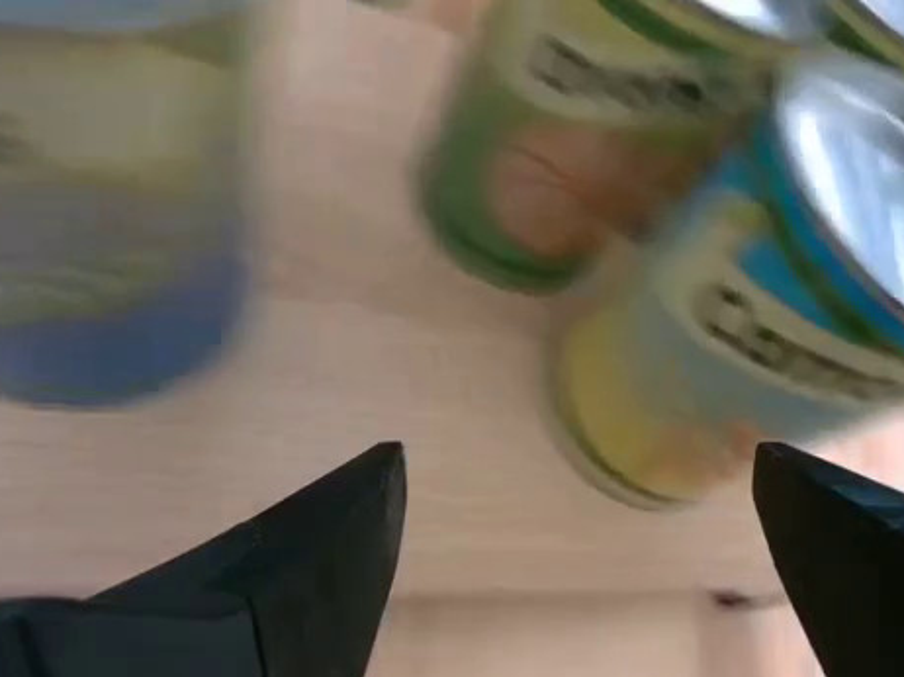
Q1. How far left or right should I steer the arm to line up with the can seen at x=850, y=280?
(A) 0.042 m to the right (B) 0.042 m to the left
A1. (A)

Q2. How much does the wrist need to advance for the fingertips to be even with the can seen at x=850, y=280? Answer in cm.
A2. 0.6 cm

